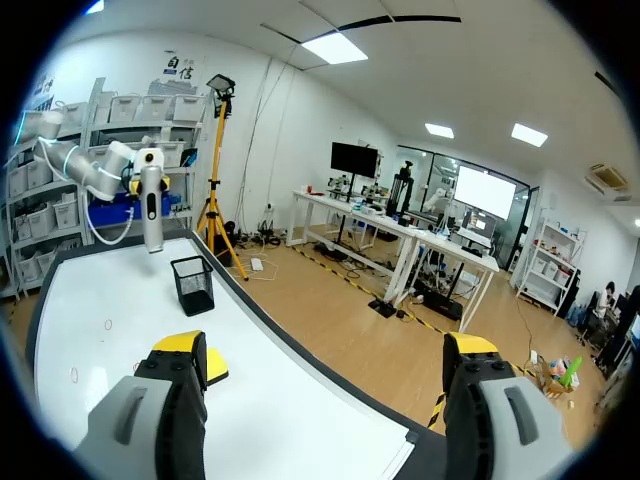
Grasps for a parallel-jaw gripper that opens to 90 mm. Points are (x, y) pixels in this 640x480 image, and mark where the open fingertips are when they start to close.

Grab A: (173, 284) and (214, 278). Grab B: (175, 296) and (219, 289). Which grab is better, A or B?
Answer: A

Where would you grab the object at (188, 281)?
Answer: [[173, 286], [212, 279]]

